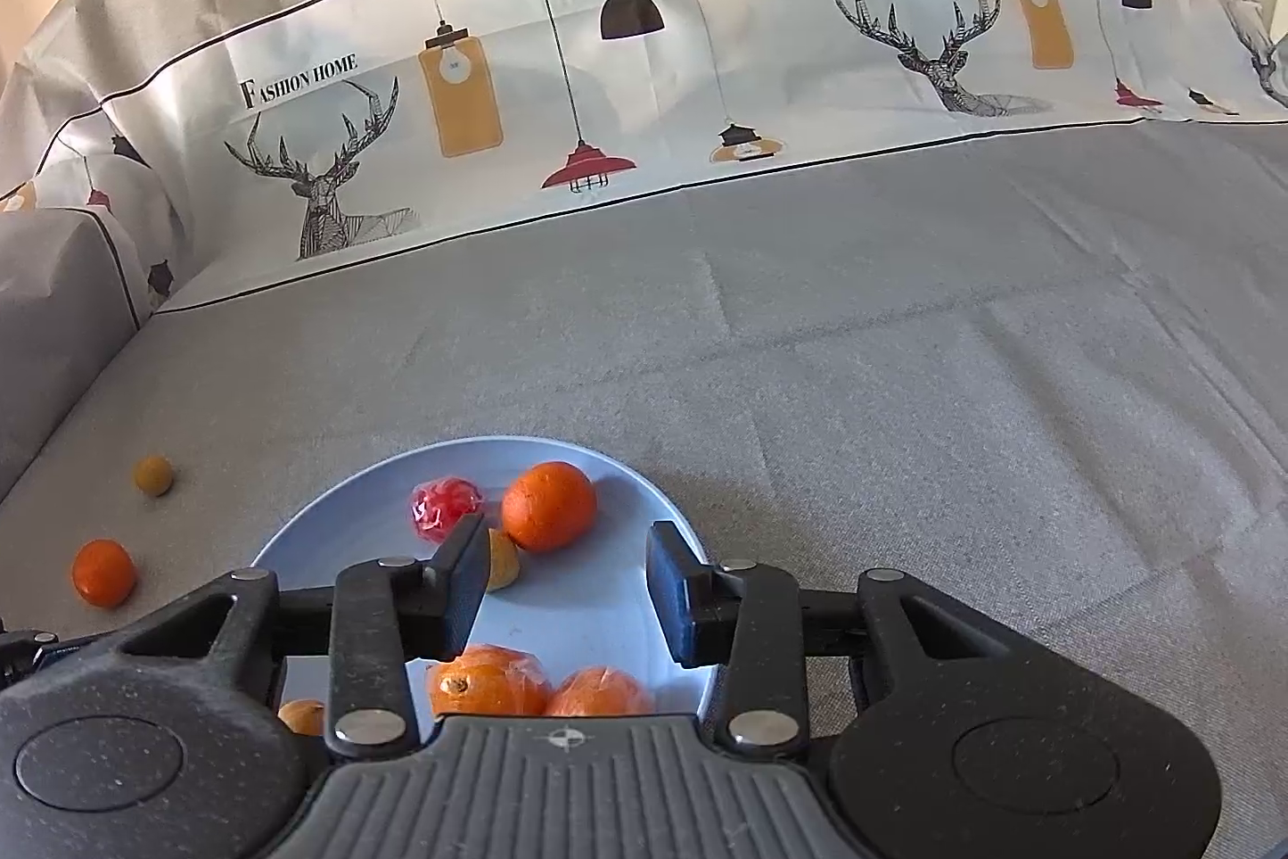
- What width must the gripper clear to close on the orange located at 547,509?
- 3.7 cm
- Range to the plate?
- 24.3 cm
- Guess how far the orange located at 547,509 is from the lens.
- 24.8 cm
